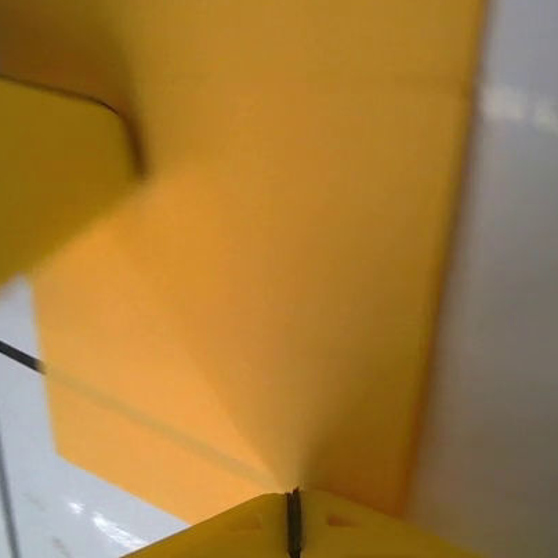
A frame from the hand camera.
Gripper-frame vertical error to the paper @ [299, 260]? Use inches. 1.7 inches up
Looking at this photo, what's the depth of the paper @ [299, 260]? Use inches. ~3.4 inches
